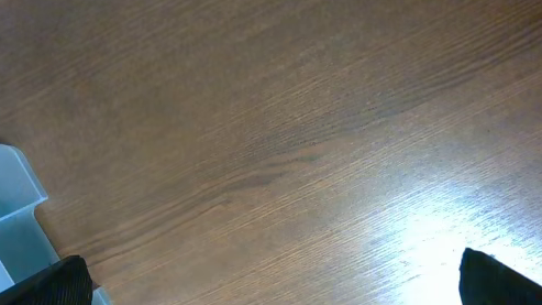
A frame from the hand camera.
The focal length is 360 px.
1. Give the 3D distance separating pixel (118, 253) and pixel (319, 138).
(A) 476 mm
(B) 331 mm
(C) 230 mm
C
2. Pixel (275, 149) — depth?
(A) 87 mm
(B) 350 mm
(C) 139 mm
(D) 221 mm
B
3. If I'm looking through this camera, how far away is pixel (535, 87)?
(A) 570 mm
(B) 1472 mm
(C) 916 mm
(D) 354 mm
D
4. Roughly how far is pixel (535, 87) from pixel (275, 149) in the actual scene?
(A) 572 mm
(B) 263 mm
B
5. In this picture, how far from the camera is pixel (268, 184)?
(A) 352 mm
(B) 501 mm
A
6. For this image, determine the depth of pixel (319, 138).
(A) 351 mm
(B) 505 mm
A
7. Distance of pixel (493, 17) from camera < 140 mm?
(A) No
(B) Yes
A
